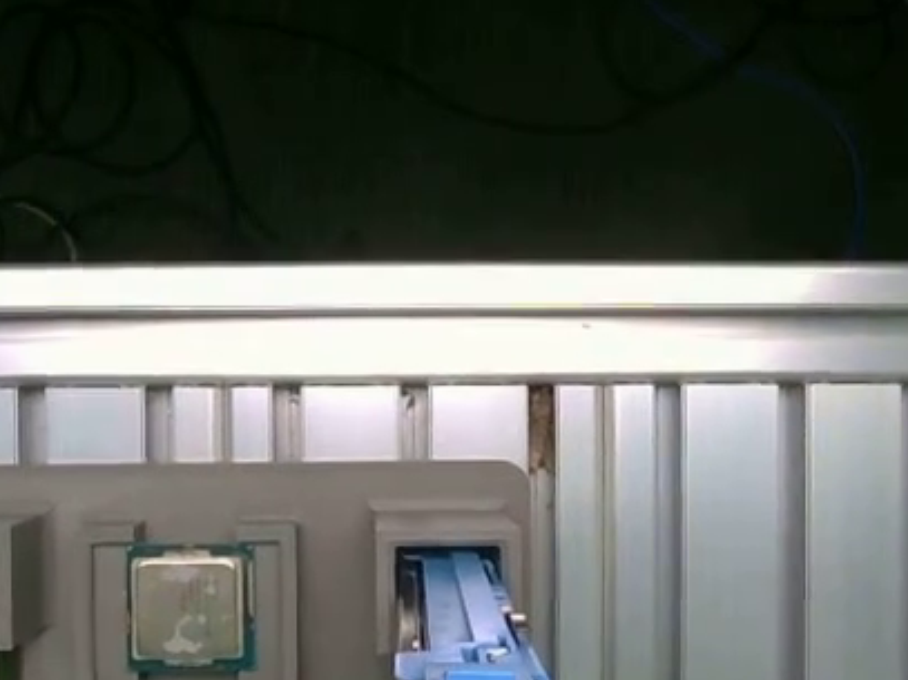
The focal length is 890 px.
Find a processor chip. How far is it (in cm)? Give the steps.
Position in the image: (188, 591)
Edge pixels: (189, 547), (189, 669)
Size in pixels = 669 - 547 = 122 px
Real size ≈ 3.6 cm
Depth = focal length × real size / size in pixels = 890 × 3.6 / 122 = 26.3 cm
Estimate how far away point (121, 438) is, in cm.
27.4
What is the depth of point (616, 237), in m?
1.117
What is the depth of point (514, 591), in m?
0.234
